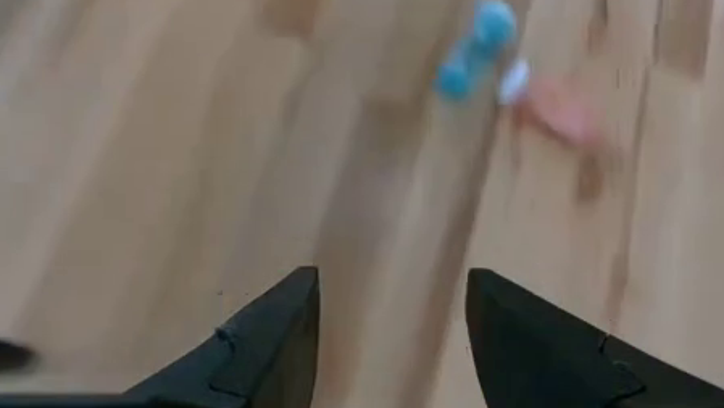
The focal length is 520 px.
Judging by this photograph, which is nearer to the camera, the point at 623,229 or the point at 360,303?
the point at 360,303

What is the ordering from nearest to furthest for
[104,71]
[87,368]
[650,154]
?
1. [87,368]
2. [104,71]
3. [650,154]

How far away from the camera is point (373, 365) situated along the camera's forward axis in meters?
0.285

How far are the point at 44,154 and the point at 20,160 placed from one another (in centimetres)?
1.3

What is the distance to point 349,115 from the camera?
1.048ft

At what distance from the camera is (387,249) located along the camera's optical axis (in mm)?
302

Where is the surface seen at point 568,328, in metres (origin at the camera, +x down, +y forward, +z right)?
(0.019, 0.078, 0.031)

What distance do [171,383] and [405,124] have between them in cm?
27.6

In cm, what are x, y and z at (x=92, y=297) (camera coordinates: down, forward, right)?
(5.0, 27.4, -14.3)

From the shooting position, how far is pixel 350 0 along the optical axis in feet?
1.114

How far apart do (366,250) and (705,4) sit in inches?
12.24

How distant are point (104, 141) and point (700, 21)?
1.342 feet

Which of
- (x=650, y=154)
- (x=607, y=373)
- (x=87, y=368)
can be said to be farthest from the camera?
(x=650, y=154)

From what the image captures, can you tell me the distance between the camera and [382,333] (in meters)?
0.290

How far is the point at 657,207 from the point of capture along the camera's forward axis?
33.2 cm

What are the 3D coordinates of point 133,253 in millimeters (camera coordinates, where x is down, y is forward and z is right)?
(27, 282, -125)

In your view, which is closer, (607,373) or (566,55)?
(607,373)

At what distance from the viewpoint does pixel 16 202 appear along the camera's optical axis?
28.0cm

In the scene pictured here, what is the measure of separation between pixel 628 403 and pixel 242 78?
0.966 ft

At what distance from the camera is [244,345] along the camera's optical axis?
0.229ft

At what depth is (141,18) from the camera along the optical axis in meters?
0.316

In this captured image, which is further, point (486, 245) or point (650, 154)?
point (650, 154)

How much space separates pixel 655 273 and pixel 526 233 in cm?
8.5
